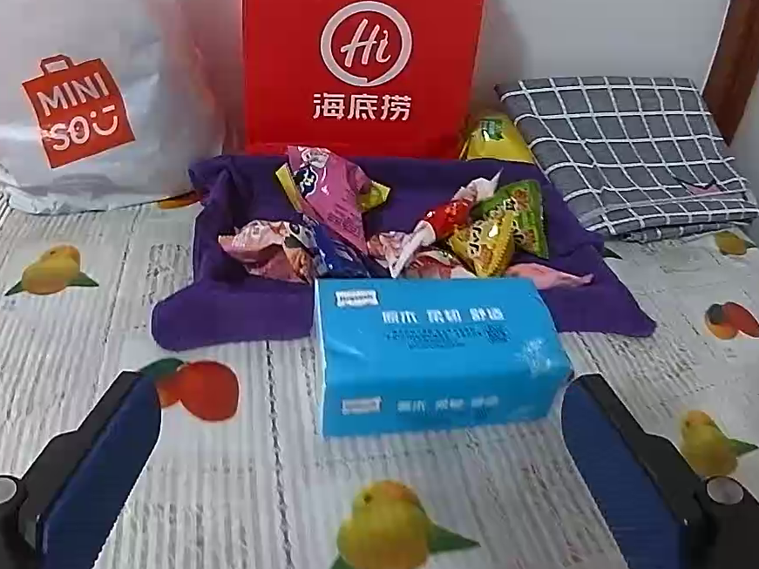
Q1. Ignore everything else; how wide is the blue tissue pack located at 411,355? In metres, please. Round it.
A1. 0.10 metres

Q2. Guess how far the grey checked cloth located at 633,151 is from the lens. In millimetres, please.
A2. 596 millimetres

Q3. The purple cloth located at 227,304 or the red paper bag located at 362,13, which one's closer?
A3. the purple cloth

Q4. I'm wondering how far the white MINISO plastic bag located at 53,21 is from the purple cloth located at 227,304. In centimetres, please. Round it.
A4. 27 centimetres

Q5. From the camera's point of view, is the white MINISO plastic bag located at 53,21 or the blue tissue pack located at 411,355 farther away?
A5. the white MINISO plastic bag

